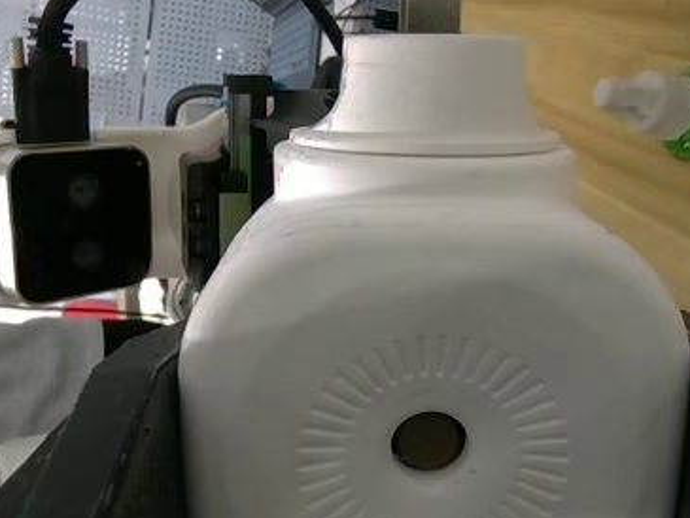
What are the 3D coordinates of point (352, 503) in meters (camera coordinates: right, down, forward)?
(0.001, 0.027, 0.082)

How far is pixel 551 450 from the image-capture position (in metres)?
0.080

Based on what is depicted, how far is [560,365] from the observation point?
0.077 m

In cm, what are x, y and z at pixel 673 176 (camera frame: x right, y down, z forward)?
(15.6, -3.9, 34.7)

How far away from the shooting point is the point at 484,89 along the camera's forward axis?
0.080 meters

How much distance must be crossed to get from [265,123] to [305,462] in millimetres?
152

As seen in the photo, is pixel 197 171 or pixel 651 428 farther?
pixel 197 171

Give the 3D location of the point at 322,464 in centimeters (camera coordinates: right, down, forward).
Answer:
(-0.2, 2.2, 8.1)

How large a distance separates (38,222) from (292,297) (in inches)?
5.34

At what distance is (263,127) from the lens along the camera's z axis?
0.716 ft

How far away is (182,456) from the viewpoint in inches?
3.26

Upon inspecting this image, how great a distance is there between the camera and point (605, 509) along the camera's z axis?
0.267 ft

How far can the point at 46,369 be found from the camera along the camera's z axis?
2.907 ft

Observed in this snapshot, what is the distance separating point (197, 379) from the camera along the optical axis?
3.10 inches

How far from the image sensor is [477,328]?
0.251 feet

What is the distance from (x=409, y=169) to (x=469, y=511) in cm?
3.9

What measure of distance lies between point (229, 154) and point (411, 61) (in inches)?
5.81

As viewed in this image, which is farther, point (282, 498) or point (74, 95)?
point (74, 95)

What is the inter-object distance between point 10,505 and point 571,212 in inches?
2.44

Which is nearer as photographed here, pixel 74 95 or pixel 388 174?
pixel 388 174
